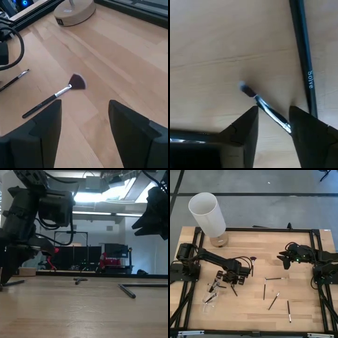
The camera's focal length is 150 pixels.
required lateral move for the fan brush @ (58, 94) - left
